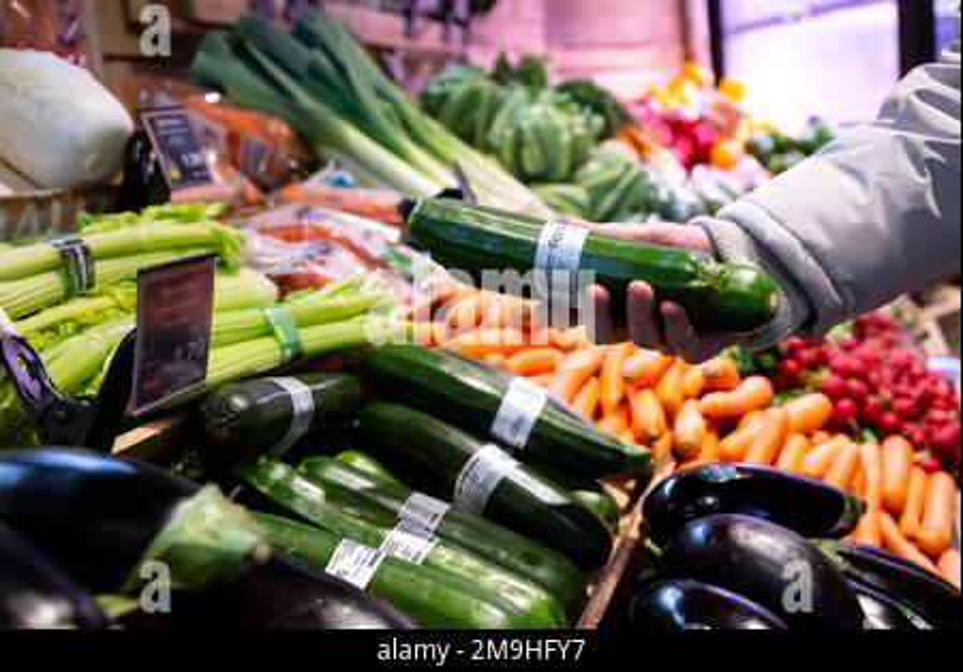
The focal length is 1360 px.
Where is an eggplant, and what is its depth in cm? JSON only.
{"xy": [750, 501], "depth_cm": 109.7}
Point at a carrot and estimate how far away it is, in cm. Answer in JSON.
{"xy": [872, 495], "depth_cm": 142.1}
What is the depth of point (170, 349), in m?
0.903
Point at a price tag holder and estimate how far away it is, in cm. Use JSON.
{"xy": [172, 332], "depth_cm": 89.7}
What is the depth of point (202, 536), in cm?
68.7
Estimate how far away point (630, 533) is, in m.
1.140
